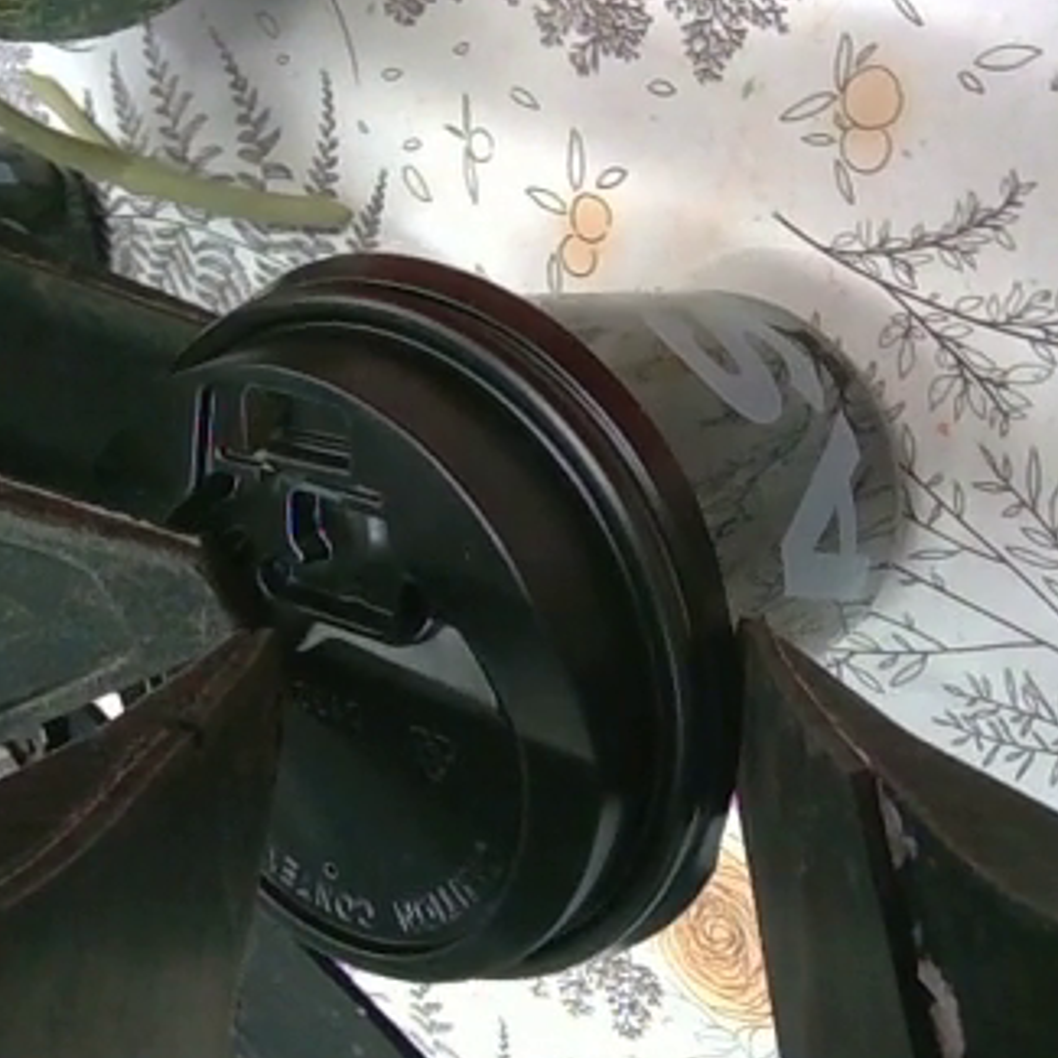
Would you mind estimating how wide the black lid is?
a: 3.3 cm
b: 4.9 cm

b

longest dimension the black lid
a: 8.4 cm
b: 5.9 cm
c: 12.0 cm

a

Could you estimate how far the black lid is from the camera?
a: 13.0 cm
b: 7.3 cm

a

